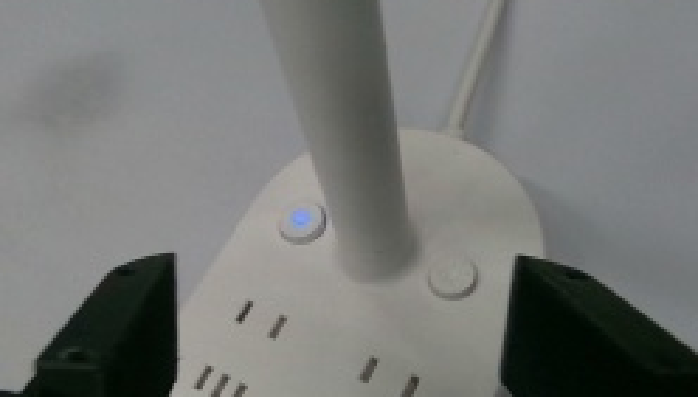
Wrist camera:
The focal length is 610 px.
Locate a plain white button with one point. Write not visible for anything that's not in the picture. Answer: [454, 277]
